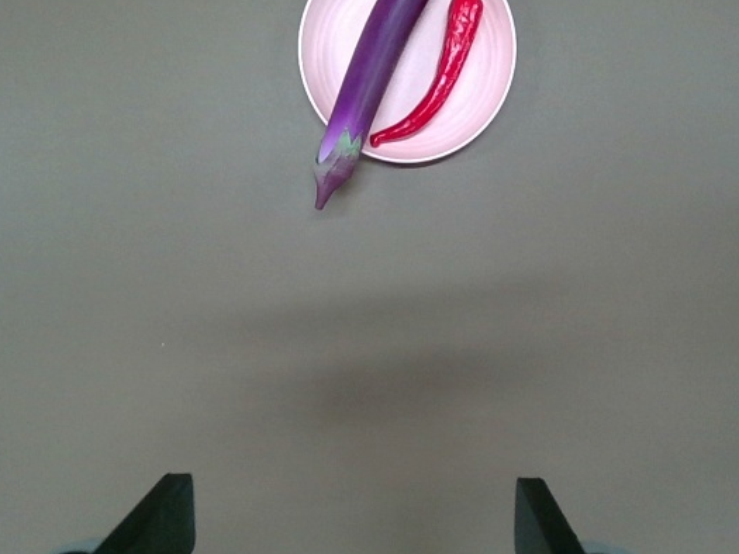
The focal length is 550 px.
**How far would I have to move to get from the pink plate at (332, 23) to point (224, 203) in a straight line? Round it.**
approx. 0.20 m

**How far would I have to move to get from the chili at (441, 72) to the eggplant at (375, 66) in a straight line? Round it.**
approx. 0.06 m

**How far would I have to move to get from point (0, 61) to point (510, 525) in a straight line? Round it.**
approx. 0.70 m

